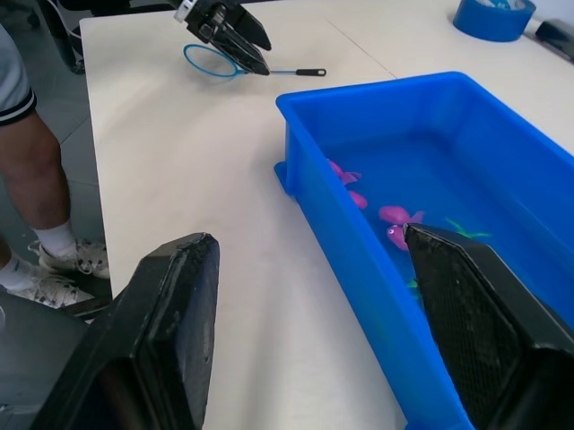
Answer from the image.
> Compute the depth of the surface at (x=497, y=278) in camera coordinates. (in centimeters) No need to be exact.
The surface at (x=497, y=278) sits about 6 cm away.
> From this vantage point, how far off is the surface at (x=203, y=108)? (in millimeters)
406 mm.
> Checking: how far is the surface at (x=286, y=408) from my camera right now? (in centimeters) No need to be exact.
About 21 cm.
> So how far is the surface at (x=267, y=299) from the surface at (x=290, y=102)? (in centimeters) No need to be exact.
Somewhere around 15 cm.
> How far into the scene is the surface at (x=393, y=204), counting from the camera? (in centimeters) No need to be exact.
I'd say 31 cm.
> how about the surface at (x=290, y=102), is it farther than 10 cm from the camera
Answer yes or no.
yes
